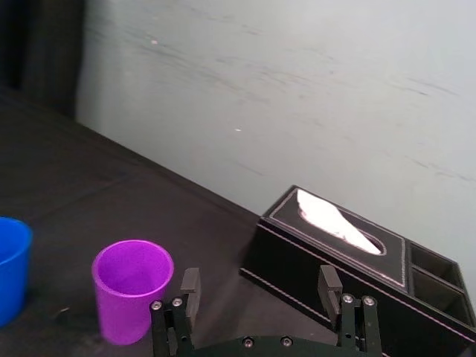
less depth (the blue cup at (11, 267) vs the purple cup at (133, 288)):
blue cup
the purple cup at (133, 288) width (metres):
0.057
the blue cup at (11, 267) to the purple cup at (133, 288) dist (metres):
0.108
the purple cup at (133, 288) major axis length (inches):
3.6
